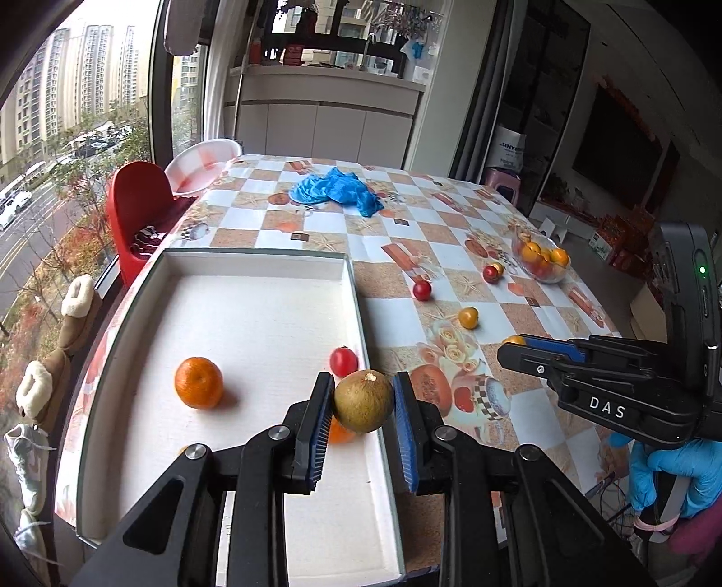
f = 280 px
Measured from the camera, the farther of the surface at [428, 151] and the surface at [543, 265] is the surface at [428, 151].
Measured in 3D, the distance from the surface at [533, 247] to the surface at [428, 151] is 1.36 m.
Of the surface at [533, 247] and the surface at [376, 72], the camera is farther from the surface at [376, 72].
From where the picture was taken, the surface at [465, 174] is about 1.57 m away.
